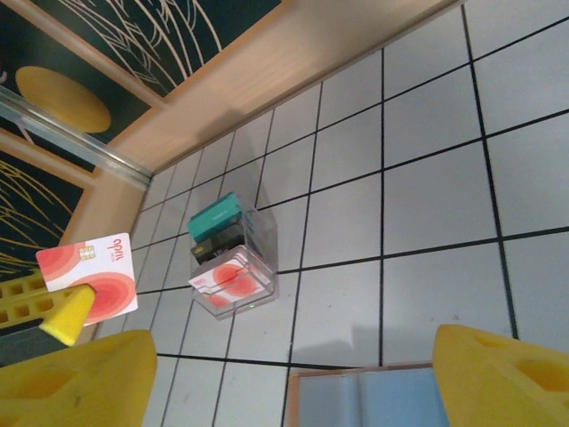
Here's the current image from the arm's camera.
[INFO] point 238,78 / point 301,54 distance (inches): 4.8
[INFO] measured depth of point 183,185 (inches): 27.8
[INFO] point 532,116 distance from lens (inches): 11.5
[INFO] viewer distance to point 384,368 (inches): 11.2
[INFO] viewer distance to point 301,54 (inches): 21.2
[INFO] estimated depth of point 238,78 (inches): 23.5
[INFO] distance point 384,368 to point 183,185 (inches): 21.4
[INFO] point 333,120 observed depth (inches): 18.5
